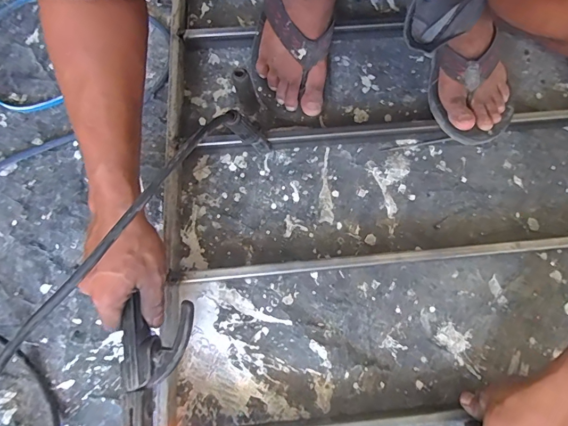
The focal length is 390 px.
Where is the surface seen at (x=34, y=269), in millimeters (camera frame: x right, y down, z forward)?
(-319, 69, 520)

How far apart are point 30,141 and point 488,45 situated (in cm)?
64.7

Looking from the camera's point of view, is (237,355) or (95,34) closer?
(95,34)

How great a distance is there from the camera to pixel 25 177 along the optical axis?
1.798 ft

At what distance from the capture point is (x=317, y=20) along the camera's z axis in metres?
0.500

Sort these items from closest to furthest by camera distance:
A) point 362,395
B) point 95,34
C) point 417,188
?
point 95,34 → point 362,395 → point 417,188

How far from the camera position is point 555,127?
0.556m

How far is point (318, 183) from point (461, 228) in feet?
0.671

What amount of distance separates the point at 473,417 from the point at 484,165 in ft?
1.058

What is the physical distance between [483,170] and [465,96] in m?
0.115

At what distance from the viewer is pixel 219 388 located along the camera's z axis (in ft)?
1.613

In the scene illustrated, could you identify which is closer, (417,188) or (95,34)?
(95,34)

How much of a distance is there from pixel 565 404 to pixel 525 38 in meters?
0.534

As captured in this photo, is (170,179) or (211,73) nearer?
(170,179)

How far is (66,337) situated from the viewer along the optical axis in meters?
0.505

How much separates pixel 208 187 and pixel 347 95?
0.248 meters

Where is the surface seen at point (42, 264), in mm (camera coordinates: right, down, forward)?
(-310, 63, 522)

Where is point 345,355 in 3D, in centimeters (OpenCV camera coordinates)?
(7.7, 17.2, 49.6)

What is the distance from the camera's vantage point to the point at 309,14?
492mm

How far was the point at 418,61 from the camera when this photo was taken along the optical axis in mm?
583

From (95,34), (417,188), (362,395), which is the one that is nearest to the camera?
(95,34)

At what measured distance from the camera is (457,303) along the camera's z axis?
0.511 metres

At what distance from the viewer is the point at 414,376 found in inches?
19.17
